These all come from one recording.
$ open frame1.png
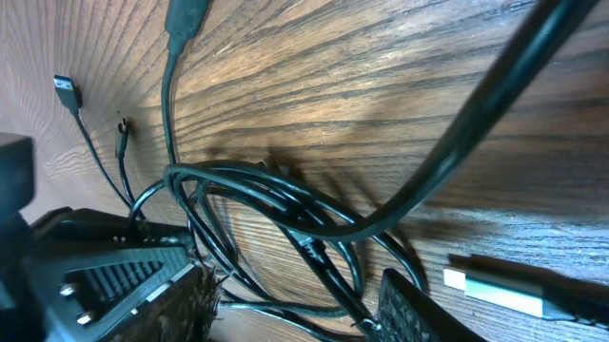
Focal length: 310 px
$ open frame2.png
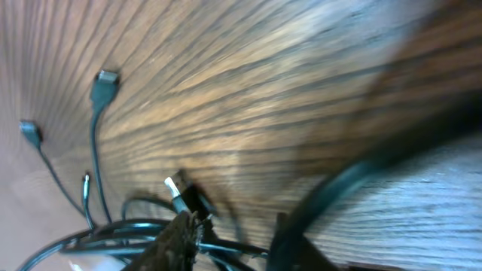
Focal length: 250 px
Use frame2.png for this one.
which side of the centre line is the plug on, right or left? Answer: Left.
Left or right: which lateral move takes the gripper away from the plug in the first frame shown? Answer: Right.
